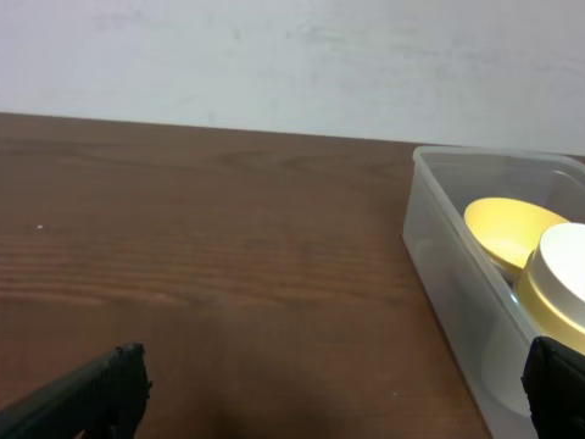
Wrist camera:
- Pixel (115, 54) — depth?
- 53.3 centimetres.
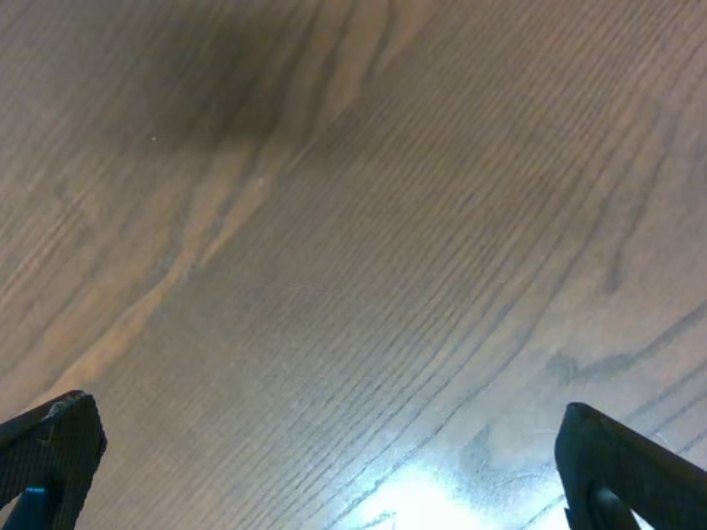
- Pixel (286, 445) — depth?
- 27.7 centimetres.
